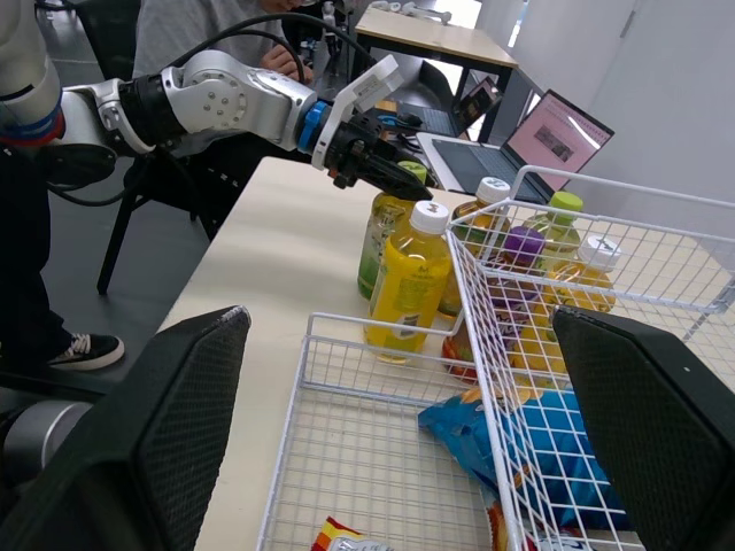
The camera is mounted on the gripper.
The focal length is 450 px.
**Question:** How far off is point (x=473, y=495) from whoever took this picture?
[1] 582 mm [2] 318 mm
**Answer:** 2

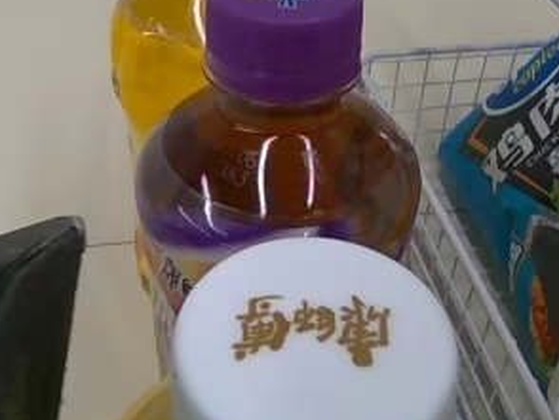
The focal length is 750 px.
**Question:** How far off is the yellow bottle @ (x=316, y=382) from whoever took this picture?
[1] 143 mm [2] 73 mm
**Answer:** 2

